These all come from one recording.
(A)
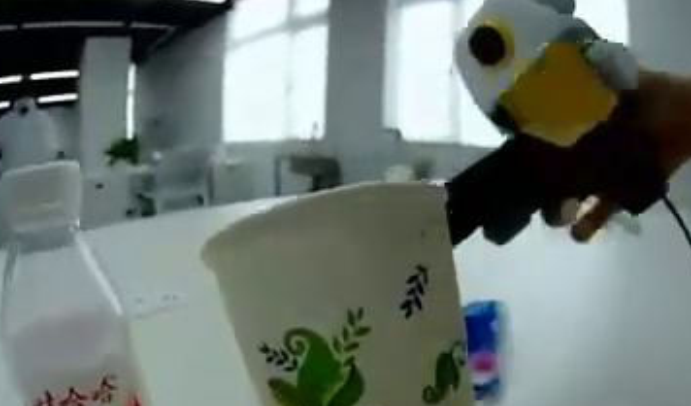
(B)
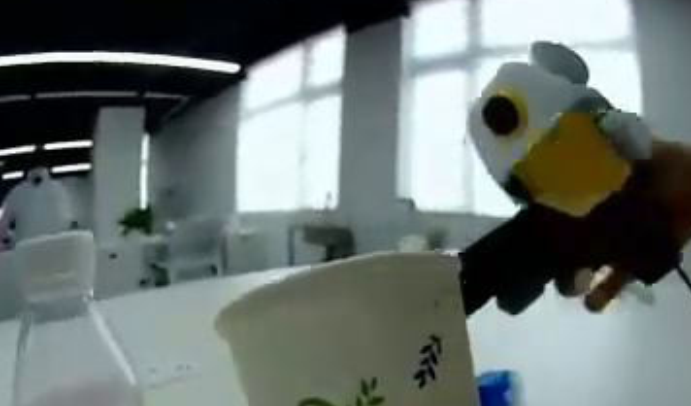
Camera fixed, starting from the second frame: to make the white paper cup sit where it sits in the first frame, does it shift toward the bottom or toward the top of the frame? toward the top
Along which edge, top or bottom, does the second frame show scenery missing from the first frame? top
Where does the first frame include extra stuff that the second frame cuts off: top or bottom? bottom
